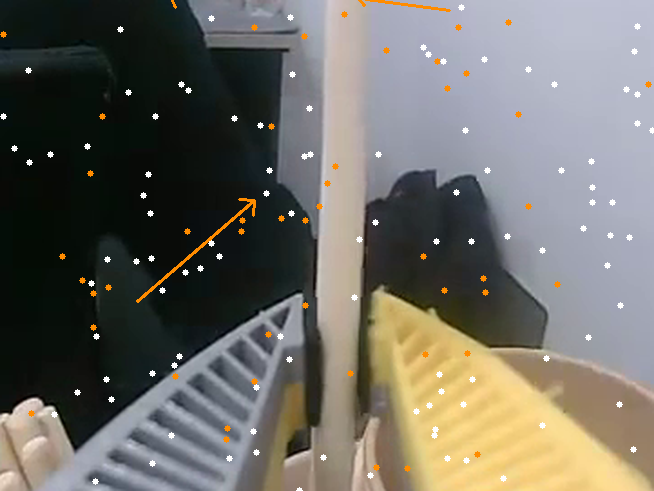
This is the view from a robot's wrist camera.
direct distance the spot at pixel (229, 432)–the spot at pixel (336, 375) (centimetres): 3.4
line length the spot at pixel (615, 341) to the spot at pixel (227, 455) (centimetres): 87.1
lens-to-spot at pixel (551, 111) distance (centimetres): 95.7
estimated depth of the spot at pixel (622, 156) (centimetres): 85.2
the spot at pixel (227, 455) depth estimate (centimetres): 9.4
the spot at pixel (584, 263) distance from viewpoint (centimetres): 93.0
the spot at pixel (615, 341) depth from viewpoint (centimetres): 89.6
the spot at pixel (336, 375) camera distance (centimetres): 13.0
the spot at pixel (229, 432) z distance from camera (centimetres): 9.8
